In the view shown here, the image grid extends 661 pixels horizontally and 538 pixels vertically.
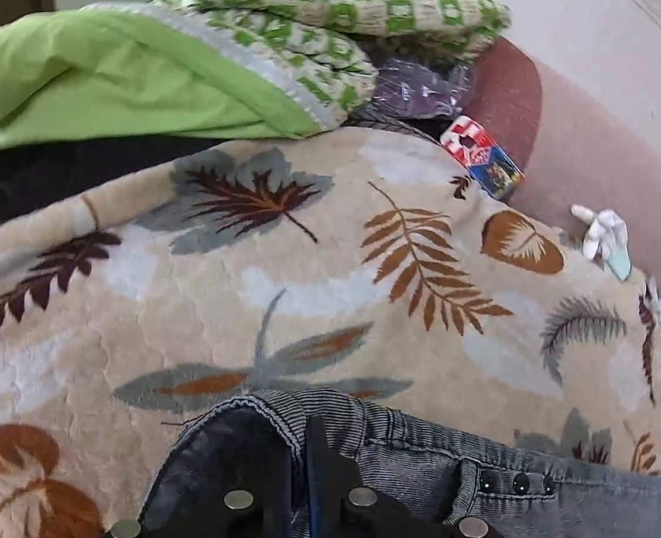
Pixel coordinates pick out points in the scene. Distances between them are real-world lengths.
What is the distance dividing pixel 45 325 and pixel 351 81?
0.354 meters

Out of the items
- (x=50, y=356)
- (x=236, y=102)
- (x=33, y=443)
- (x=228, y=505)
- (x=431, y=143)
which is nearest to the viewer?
(x=228, y=505)

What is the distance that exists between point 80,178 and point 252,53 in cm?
17.1

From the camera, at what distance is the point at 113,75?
218 millimetres

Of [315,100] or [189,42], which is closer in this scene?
[189,42]

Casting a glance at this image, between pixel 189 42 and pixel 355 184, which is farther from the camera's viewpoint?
pixel 355 184

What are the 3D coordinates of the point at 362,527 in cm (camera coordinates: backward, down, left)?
(-6.1, 5.3, -0.8)

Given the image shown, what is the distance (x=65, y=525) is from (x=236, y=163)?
294mm

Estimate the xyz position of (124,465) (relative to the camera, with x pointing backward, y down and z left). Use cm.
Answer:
(-14.2, 9.7, 10.5)

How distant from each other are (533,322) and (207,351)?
0.944 feet

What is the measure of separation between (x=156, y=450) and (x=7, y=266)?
171 millimetres

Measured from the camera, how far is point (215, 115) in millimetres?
270

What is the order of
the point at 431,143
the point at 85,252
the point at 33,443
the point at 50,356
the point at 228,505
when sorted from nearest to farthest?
the point at 228,505
the point at 33,443
the point at 50,356
the point at 85,252
the point at 431,143

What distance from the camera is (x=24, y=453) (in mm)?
121

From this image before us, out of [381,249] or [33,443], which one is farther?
[381,249]

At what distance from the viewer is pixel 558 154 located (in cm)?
41.5

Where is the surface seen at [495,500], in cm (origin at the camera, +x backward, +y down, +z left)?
(-12.5, 9.9, -7.9)

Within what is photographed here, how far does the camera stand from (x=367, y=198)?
13.06 inches

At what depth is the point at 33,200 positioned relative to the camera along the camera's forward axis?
20.3cm

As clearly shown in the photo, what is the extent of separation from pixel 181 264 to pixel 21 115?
212 mm

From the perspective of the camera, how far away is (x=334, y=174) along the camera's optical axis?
339mm

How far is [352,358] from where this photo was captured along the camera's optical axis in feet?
0.720

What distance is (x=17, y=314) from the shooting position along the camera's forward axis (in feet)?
0.554
